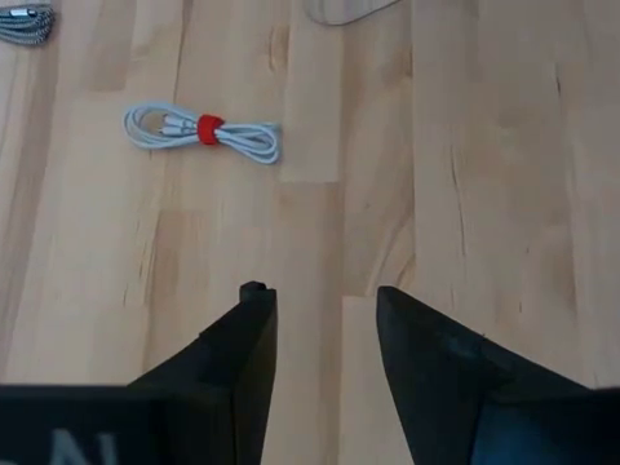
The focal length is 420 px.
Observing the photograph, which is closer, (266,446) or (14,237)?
(266,446)

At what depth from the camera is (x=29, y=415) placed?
0.033 metres

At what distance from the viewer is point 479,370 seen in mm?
65

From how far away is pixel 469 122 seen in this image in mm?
289

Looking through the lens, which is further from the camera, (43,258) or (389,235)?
(43,258)

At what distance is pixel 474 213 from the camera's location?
0.275m

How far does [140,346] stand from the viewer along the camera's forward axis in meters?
0.291

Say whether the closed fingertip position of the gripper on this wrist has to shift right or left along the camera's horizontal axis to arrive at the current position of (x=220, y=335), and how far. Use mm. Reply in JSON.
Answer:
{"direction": "left", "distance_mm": 22}

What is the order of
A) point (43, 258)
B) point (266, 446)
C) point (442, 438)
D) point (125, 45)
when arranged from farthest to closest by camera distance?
point (125, 45) > point (43, 258) > point (266, 446) > point (442, 438)

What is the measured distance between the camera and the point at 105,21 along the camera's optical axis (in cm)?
36.3

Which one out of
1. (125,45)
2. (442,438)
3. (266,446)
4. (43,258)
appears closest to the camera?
(442,438)

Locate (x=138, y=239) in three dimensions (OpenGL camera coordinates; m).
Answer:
(-0.129, -0.005, -0.310)

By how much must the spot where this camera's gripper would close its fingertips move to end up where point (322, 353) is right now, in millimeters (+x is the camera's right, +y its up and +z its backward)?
(2, -58, -160)

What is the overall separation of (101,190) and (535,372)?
33.3 cm

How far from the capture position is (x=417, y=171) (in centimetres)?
28.7

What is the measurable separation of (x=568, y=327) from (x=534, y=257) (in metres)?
0.045

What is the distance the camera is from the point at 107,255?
1.021 feet

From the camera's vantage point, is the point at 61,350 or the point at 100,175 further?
the point at 100,175

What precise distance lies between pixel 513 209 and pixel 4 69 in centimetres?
44.4

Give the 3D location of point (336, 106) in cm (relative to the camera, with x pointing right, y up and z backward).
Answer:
(1.9, 9.2, -30.7)

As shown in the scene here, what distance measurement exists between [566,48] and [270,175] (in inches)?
8.68

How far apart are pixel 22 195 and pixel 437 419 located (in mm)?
376

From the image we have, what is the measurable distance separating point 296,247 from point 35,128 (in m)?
0.256

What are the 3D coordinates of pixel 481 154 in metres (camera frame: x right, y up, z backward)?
(0.114, 0.052, -0.283)

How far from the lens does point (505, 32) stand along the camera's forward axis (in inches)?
11.80

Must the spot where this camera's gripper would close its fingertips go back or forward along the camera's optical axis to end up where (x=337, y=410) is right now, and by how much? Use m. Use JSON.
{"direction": "forward", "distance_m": 0.151}

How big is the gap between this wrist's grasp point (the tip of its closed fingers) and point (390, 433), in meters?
0.180
